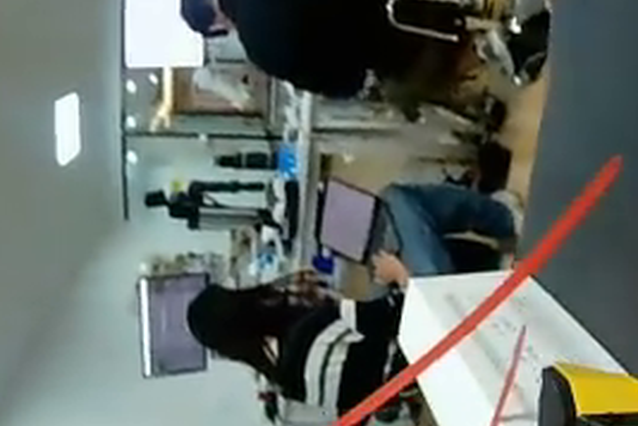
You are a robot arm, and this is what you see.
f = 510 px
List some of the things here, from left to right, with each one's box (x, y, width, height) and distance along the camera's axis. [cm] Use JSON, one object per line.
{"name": "computer monitor", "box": [139, 273, 71, 105], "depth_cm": 249.7}
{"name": "computer monitor", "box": [318, 179, 62, 84], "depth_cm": 161.0}

